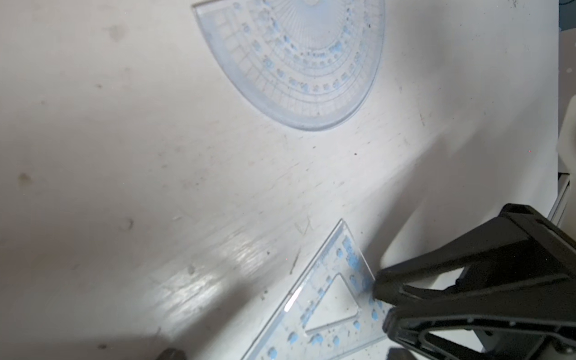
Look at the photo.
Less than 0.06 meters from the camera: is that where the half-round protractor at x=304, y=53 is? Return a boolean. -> false
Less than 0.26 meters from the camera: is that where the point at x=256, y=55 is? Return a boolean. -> true
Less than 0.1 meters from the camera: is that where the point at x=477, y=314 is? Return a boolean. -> false
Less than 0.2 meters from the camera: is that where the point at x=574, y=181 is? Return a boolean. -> true
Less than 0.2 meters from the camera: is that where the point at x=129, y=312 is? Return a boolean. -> true
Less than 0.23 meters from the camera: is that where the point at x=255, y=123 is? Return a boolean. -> true
